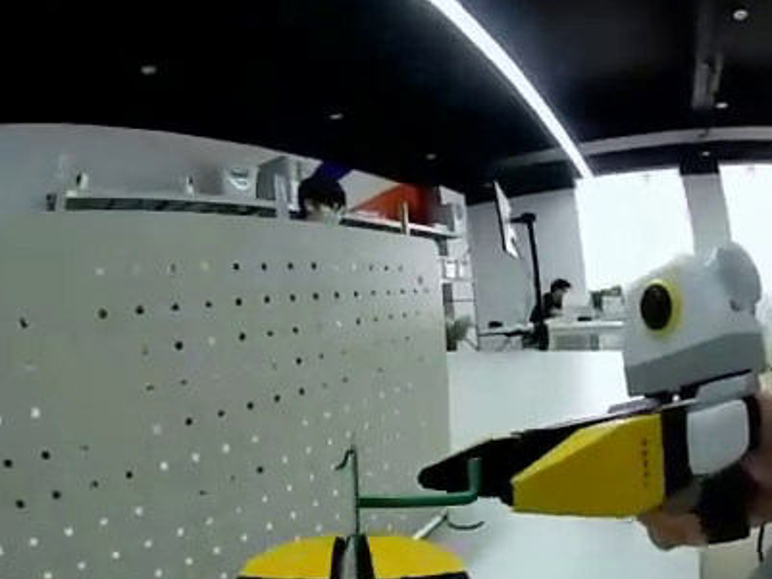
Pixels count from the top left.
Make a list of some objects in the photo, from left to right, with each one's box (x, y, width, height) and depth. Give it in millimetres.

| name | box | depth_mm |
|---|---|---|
| white shelf | [56, 190, 221, 27] | 1737 |
| white desk | [549, 319, 75, 31] | 3125 |

